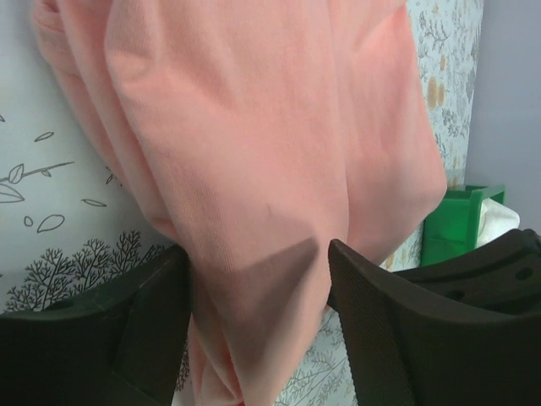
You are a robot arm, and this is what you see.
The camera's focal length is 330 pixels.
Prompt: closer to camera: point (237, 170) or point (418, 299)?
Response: Point (418, 299)

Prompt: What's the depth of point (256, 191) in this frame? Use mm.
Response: ~129 mm

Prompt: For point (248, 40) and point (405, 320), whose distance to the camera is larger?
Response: Point (248, 40)

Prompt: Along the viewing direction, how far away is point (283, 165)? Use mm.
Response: ~145 mm

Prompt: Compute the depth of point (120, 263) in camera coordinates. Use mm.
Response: ~128 mm

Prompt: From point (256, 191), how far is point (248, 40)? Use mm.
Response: ~59 mm

